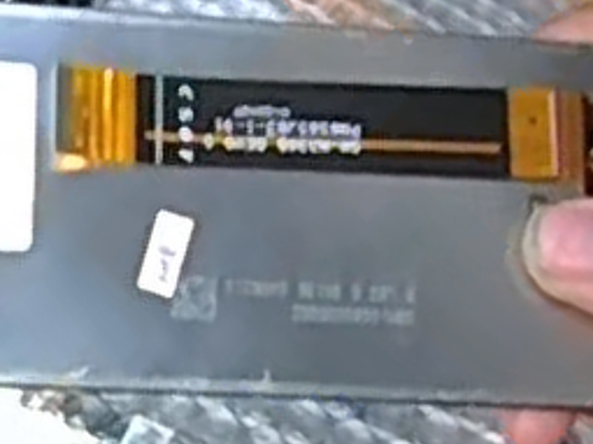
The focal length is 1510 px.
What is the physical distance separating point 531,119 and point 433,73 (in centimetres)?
2.1

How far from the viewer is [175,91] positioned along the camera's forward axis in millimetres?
282

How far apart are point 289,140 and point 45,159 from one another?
0.152 ft

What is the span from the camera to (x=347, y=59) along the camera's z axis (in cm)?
29.1

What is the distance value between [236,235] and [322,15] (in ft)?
0.61

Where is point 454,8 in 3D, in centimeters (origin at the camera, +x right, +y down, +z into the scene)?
(4.7, -6.4, 45.5)

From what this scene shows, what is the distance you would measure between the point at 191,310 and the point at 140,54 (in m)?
0.05

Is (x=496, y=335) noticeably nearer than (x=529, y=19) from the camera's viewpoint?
Yes

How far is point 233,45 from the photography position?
0.941 feet

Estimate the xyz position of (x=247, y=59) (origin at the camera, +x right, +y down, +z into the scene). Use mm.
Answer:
(-9, -31, 287)

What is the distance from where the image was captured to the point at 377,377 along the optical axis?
0.28 metres

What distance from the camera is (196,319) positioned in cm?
27.5

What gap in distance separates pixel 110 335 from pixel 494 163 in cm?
8.0

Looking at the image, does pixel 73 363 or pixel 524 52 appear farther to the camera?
pixel 524 52

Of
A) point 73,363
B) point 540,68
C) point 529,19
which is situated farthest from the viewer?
point 529,19

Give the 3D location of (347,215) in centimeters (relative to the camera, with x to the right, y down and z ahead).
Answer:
(1.0, -0.1, 28.6)

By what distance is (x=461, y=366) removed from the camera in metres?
0.28

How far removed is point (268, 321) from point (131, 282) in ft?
0.09

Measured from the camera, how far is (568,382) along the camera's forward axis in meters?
0.29

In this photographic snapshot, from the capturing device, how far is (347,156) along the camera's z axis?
0.942 ft

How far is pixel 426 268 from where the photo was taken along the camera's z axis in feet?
0.94

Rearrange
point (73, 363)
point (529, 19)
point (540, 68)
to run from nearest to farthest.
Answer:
point (73, 363) < point (540, 68) < point (529, 19)

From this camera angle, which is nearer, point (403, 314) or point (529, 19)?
point (403, 314)
